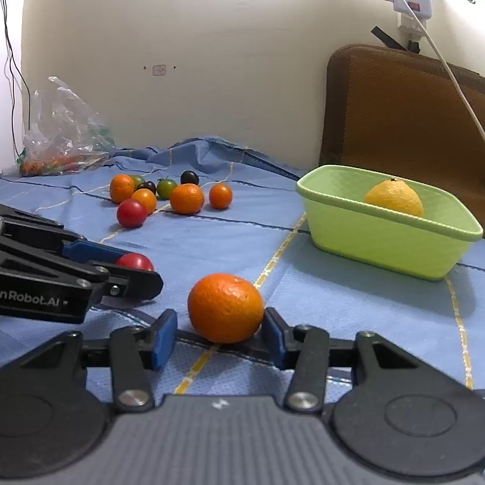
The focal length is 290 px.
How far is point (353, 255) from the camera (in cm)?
22.7
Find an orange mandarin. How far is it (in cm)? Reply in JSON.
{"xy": [225, 307], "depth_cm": 13.9}
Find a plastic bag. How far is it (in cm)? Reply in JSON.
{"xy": [63, 135], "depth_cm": 54.4}
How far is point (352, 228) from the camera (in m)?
0.211
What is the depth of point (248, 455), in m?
0.041
